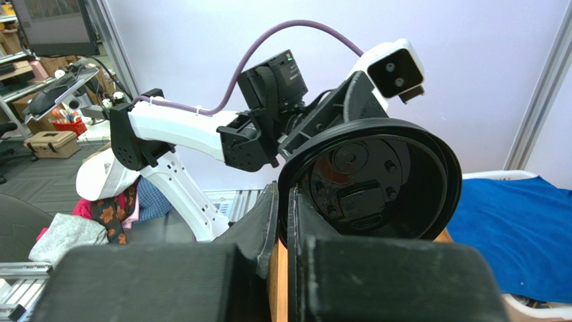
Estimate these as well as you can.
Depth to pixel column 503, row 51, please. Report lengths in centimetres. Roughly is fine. It's 68 centimetres away.
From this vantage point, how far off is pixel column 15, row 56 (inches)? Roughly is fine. I'd estimate 144 inches.
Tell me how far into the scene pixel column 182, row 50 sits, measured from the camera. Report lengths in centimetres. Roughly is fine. That's 73 centimetres.
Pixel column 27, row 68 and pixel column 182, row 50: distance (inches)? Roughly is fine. 175 inches or so.
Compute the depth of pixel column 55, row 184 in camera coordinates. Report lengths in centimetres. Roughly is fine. The camera is 263 centimetres from pixel column 55, row 184.
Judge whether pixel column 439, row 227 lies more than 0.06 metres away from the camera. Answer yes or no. yes
